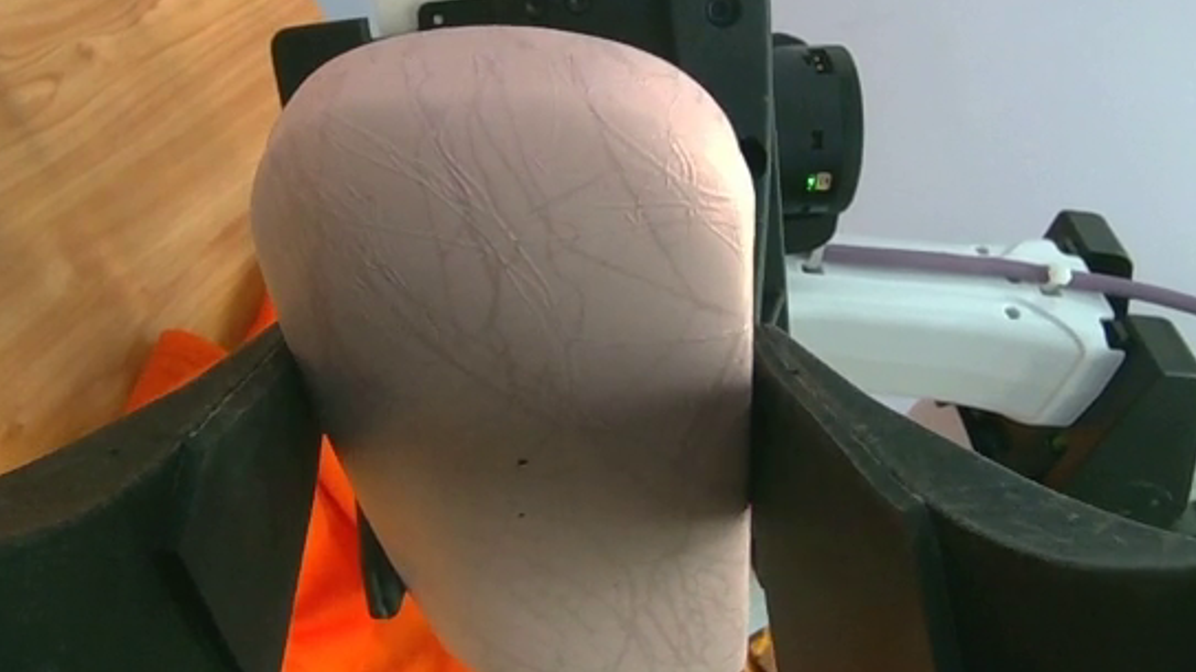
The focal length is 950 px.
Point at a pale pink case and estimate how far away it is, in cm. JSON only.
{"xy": [505, 199], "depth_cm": 10.5}
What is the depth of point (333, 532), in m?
0.42
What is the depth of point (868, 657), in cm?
8.6
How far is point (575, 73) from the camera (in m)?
0.10
